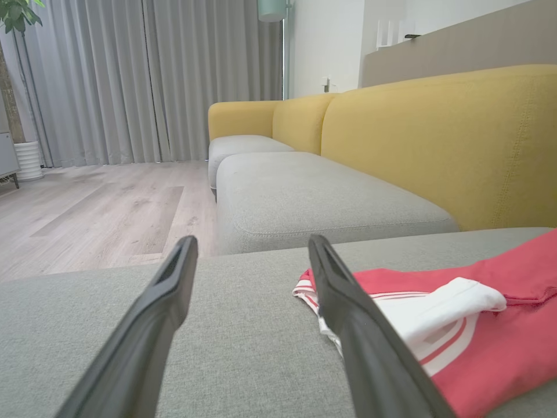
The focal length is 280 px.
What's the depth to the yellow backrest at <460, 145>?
Approx. 2.5 feet.
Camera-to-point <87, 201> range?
Approx. 6.1 feet.
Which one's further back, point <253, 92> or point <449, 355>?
Point <253, 92>.
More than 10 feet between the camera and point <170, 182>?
No.
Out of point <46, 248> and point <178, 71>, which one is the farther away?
Point <178, 71>.
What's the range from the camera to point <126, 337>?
Approx. 0.2 feet.
